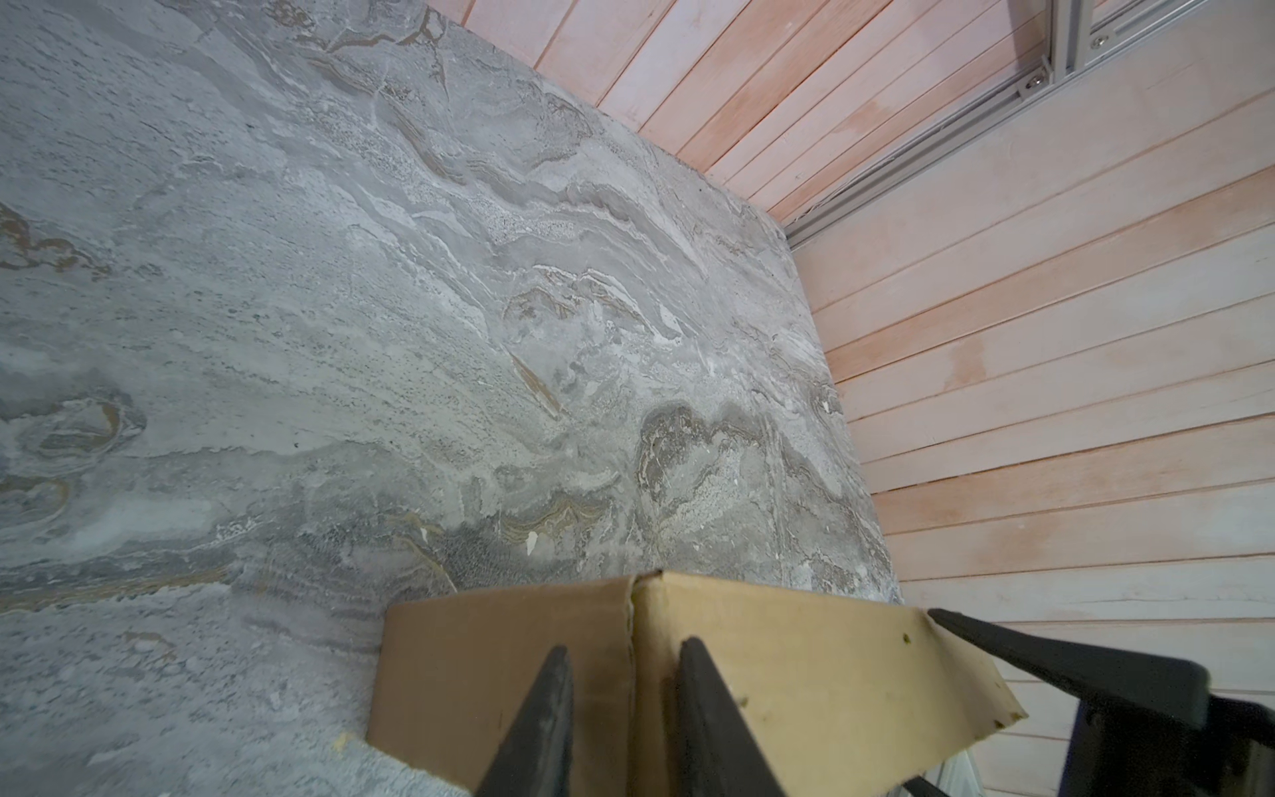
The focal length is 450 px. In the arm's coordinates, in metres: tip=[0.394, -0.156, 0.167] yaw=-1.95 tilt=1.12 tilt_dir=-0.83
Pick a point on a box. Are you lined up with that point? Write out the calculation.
Box: pixel (794, 663)
Going straight down, the gripper lands at: (619, 669)
Offset right in the picture ≈ 0.060 m
Offset up in the picture ≈ 0.000 m
Picture right, in the arm's axes = (cos(yaw), sin(yaw)) = (cos(-1.95), sin(-1.95)) = (-0.370, -0.929)
Picture up, in the arm's axes = (-sin(yaw), cos(yaw)) = (0.929, -0.370)
Move = offset right × picture right + offset up × picture up = 0.060 × (-0.370, -0.929) + 0.000 × (0.929, -0.370) = (-0.022, -0.056) m
New position = tip + move = (0.394, -0.156) + (-0.022, -0.056) = (0.372, -0.212) m
Length of the move = √((-0.022)² + (-0.056)²) = 0.060 m
Lined up (within 0.02 m)? 0.060 ≥ 0.02, so no
